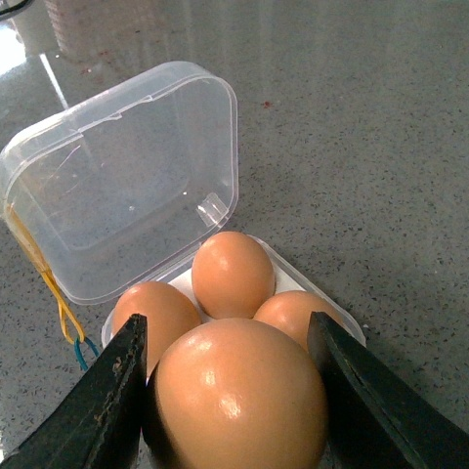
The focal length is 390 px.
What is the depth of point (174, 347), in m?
0.09
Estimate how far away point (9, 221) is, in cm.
13.2
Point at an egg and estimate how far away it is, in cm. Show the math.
Pixel: (237, 391)
Edge pixels: (148, 393), (324, 393)
Size in the image = 324 - 148 = 176 px
Real size ≈ 3.7 cm
Depth = focal length · real size / size in the image = 390 · 3.7 / 176 = 8.2 cm
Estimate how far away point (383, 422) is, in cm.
6.4
